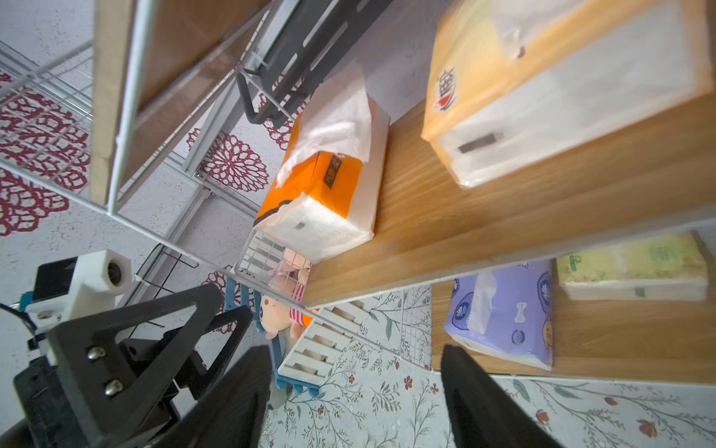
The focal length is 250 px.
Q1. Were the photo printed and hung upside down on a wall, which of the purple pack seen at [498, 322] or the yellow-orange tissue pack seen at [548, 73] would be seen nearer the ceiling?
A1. The purple pack

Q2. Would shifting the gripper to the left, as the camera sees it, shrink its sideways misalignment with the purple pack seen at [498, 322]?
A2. No

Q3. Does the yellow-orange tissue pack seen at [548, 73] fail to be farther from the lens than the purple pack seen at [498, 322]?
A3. Yes

